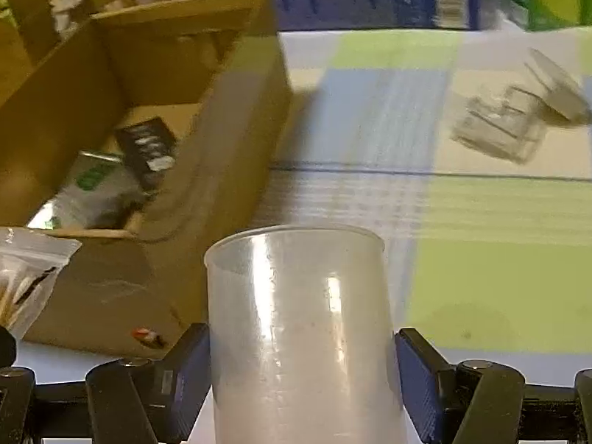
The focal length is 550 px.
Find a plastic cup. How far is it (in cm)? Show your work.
Position in the image: (303, 350)
Edge pixels: (212, 363), (393, 351)
Size in pixels = sqrt((393 - 212)^2 + (363 - 351)^2) = 181 px
Actual size ≈ 4.4 cm
Depth = focal length * actual size / size in pixels = 550 * 4.4 / 181 = 13.4 cm
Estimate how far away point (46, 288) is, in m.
0.19
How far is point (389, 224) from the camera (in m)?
0.44
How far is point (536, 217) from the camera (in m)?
0.41
